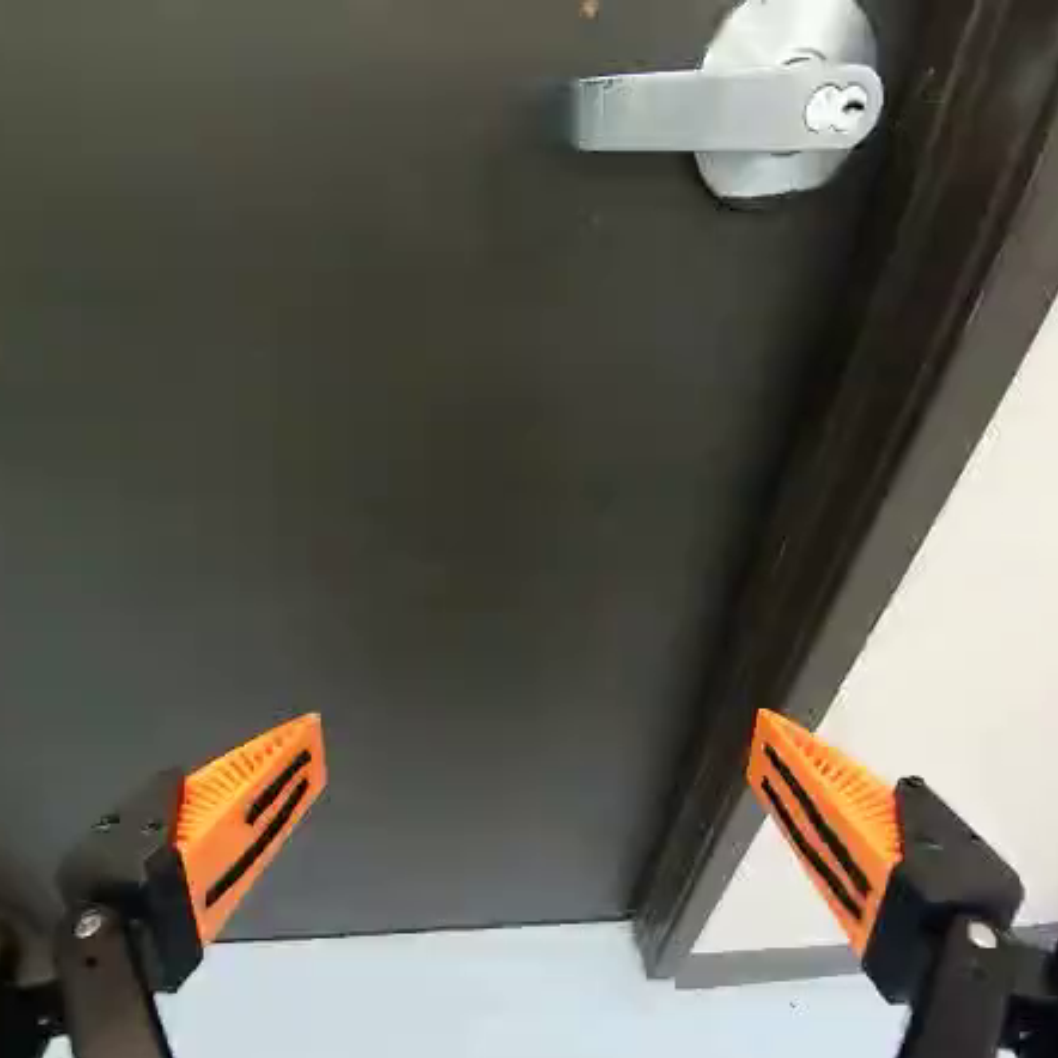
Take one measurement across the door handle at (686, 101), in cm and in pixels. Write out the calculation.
Real size ≈ 12.5 cm
Edges: (570, 101), (884, 101)
Size in pixels = 884 - 570 = 314 px
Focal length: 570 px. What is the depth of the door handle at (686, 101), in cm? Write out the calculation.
Distance = focal length · real size / size in pixels = 570 · 12.5 / 314 = 22.7 cm
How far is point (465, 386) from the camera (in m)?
0.355
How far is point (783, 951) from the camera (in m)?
0.797
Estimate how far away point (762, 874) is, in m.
0.654
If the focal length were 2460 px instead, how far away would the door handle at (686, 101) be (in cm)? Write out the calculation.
Distance = focal length · real size / size in pixels = 2460 · 12.5 / 314 = 97.9 cm
